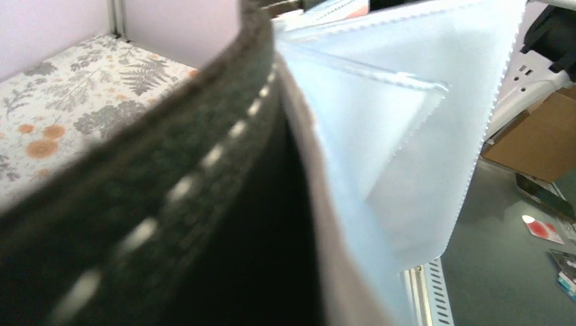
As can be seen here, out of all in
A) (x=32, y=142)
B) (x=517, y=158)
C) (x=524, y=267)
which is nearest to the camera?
(x=32, y=142)

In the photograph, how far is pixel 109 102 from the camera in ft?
1.876

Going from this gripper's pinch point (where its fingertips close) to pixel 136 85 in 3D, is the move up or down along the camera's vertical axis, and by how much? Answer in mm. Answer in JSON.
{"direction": "up", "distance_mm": 198}

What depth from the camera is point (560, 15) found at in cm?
37.4

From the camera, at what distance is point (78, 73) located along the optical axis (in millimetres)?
600

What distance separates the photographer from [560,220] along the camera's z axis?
741 millimetres

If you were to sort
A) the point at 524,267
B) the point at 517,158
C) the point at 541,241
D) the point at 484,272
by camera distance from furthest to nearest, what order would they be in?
the point at 517,158 → the point at 541,241 → the point at 524,267 → the point at 484,272

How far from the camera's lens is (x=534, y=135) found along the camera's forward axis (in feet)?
2.503

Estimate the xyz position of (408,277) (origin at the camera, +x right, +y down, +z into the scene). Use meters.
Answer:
(0.201, 0.194, 0.493)

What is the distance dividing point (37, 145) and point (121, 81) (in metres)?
0.220

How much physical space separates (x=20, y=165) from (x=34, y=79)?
0.220 m

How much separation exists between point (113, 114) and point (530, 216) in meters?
0.964

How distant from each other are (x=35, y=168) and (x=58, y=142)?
0.060 meters

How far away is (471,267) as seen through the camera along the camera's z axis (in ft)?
1.801

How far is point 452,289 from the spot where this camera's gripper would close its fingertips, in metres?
0.528

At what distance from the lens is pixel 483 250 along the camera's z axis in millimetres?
590

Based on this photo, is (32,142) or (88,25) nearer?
(32,142)

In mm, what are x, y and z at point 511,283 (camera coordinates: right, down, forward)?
(421, 230, 551)

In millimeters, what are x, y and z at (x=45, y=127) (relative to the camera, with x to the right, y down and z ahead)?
(-411, -59, 489)

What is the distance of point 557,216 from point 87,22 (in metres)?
1.252

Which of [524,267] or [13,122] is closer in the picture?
[13,122]

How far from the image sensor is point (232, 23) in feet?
2.381

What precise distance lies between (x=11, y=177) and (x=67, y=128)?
11.7 centimetres

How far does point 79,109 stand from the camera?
1.766 ft

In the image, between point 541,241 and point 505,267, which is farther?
point 541,241

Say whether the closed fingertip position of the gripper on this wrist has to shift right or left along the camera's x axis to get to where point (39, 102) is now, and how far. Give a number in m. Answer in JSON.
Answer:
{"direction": "left", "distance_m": 0.451}

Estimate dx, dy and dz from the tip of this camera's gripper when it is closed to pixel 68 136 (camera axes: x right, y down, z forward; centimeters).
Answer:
(-37.5, -7.9, 39.7)
